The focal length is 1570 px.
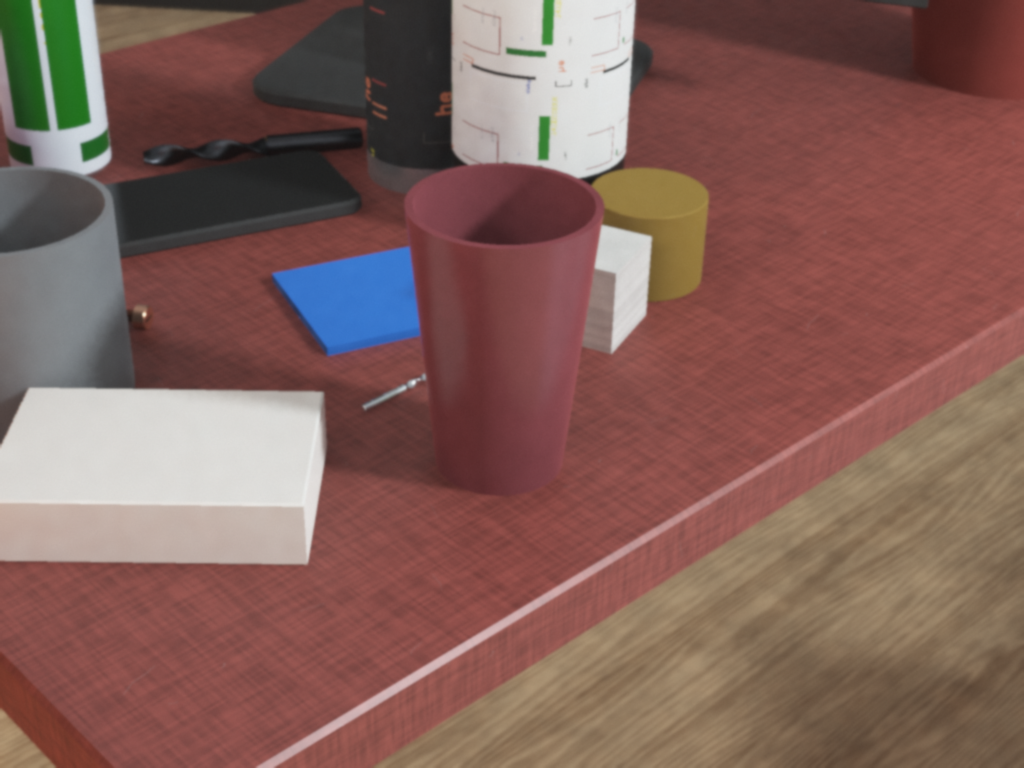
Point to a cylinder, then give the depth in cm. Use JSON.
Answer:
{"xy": [662, 219], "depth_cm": 71.9}

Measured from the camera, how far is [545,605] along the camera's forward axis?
1.828ft

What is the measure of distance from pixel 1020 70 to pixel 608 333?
412 millimetres

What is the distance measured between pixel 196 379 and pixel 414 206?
0.510 feet

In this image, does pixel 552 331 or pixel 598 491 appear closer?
pixel 552 331

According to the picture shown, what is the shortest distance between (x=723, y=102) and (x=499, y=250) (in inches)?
18.02

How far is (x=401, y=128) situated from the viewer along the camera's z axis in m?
0.819

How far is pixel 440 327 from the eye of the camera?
57.0cm

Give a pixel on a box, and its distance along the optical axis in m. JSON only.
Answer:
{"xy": [162, 476], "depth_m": 0.566}

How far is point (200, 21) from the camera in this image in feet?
12.078

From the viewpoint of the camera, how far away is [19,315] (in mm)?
599

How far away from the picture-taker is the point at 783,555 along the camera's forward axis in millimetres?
2006

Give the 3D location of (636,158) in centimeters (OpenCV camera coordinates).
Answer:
(7.0, -12.7, 88.4)

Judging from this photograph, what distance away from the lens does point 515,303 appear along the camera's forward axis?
0.553 meters

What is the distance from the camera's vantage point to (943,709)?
1773 mm

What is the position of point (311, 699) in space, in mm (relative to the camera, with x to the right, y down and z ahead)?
(-65, 102, 510)

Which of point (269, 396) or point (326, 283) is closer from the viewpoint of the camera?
point (269, 396)

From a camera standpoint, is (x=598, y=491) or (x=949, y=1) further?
(x=949, y=1)

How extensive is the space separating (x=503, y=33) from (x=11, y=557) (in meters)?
0.327
